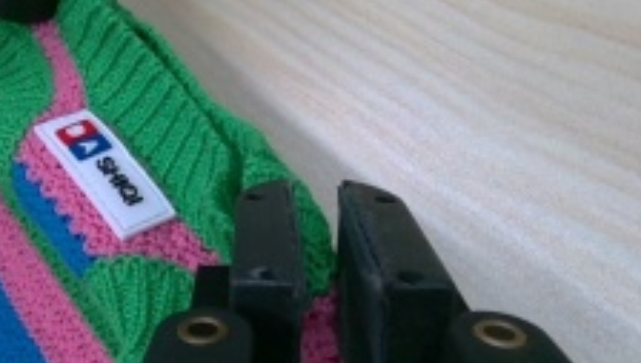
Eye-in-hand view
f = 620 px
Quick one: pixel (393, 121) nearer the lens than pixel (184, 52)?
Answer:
Yep
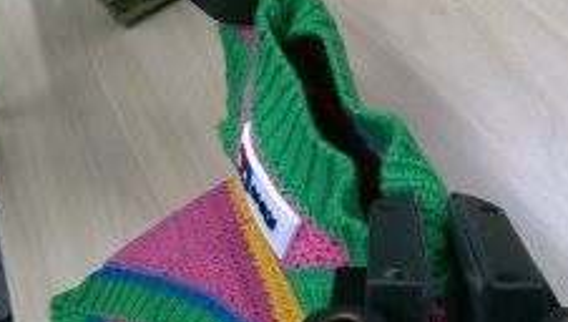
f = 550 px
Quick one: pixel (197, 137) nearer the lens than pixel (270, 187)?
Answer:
Nope
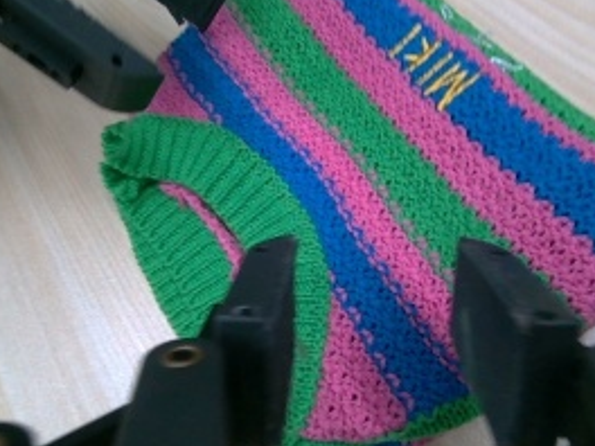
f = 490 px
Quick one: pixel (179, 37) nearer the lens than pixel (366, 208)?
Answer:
Nope
